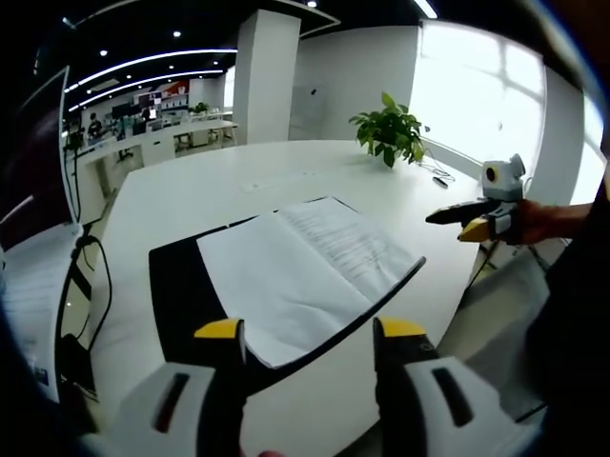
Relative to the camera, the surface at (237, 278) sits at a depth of 30.2 cm.
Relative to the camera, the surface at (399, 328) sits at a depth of 9.0 cm.
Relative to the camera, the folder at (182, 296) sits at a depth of 25.6 cm.
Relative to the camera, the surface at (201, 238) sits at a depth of 37.1 cm.
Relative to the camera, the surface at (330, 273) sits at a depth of 32.4 cm.
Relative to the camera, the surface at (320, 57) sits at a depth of 253.0 cm.
